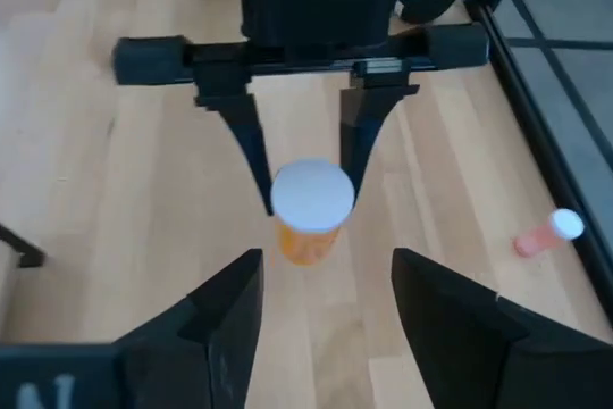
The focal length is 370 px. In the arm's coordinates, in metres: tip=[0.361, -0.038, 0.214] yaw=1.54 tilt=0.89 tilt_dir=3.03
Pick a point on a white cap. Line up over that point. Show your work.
White cap: pixel (311, 193)
Spot straight below the gripper: (277, 364)
Gap right in the picture ~ 0.005 m
Gap up in the picture ~ 0.066 m
Picture right, in the arm's axes = (cos(yaw), sin(yaw)) = (cos(1.54), sin(1.54)) = (0.031, 1.000)
Picture up, in the arm's axes = (-sin(yaw), cos(yaw)) = (-1.000, 0.031)
Move = gap right * picture right + gap up * picture up = 0.005 * (0.031, 1.000) + 0.066 * (-1.000, 0.031) = (-0.066, 0.007) m
Target = tip + move = (0.361, -0.038) + (-0.066, 0.007) = (0.295, -0.031) m
Distance to move = sqrt((-0.066)**2 + 0.007**2) = 0.066 m
Lined up before the move (within 0.02 m)? 0.066 >= 0.02, so no
